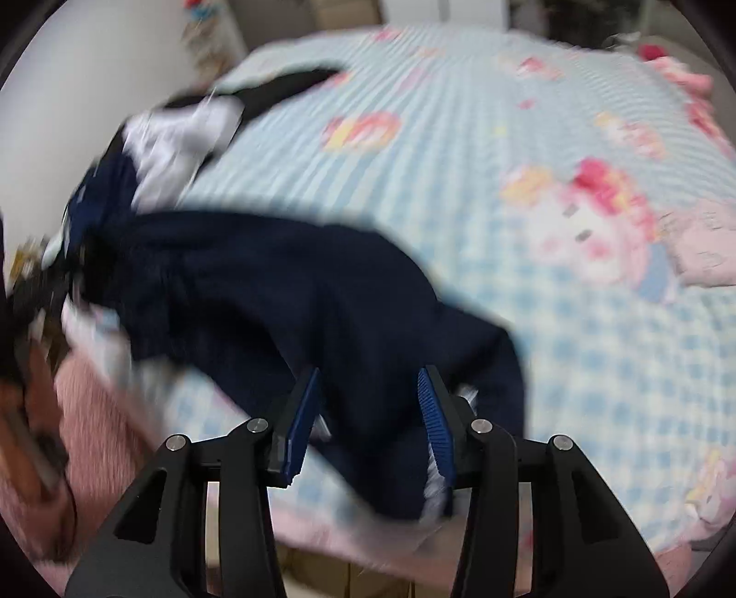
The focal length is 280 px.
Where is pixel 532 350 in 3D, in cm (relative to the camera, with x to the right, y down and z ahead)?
(10.5, 3.2, 15.4)

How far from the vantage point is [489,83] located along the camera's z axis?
396 mm

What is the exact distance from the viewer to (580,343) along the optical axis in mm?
145

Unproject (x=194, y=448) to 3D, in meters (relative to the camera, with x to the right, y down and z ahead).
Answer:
(-0.053, 0.046, 0.066)

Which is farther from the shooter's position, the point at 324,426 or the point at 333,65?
the point at 333,65

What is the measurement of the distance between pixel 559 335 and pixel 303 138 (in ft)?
1.321

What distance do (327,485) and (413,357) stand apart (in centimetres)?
10.0

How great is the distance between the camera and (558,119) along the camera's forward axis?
0.305 meters

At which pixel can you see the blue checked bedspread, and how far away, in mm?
[506, 115], 319 mm

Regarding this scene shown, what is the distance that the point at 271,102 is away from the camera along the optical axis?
1.536 feet

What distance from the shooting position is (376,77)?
483mm

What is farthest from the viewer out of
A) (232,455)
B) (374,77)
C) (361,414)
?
(374,77)

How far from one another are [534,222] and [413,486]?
231 mm

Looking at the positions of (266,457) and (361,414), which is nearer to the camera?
(266,457)

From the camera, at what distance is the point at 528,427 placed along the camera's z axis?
0.133 meters

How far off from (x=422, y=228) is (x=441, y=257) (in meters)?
0.035

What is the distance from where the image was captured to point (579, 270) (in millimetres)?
178

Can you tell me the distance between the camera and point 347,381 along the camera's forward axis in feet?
0.472
